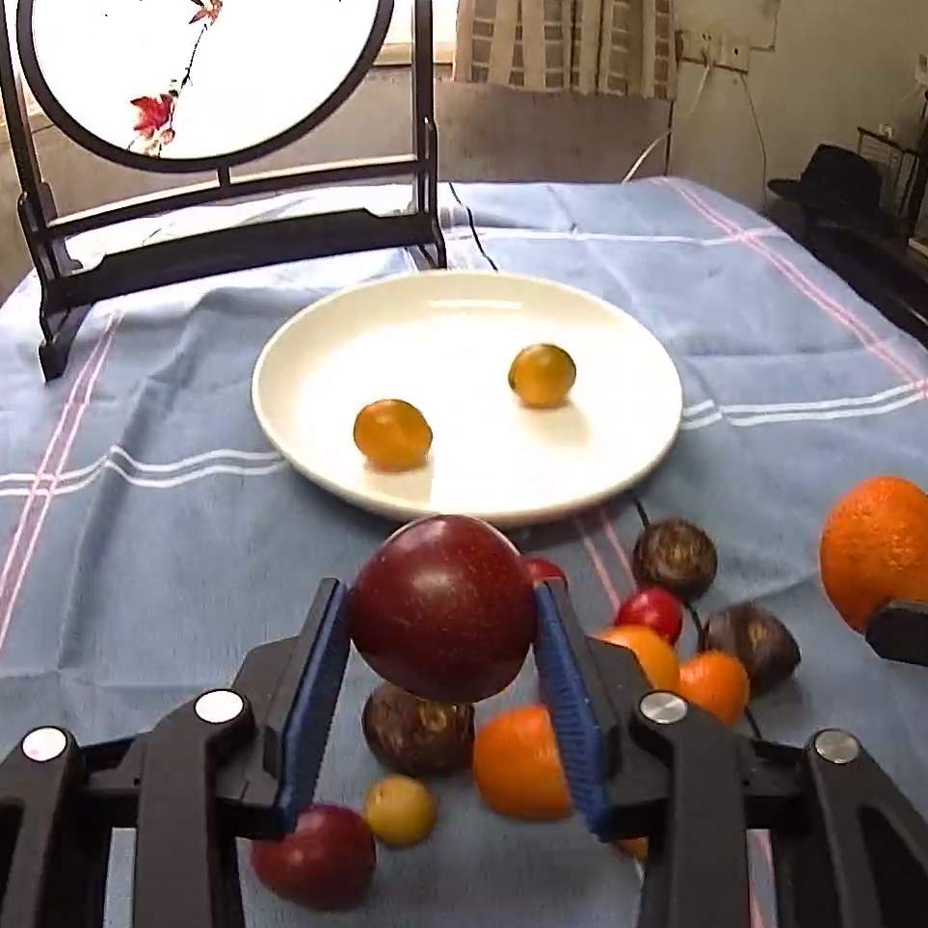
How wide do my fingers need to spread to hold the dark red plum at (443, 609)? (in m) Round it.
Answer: 0.04 m
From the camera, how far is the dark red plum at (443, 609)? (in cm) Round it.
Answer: 11 cm
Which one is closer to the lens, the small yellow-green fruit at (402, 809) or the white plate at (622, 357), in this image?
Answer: The small yellow-green fruit
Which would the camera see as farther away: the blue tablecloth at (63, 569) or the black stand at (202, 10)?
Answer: The black stand
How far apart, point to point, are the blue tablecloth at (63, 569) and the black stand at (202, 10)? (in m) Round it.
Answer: 0.40 m
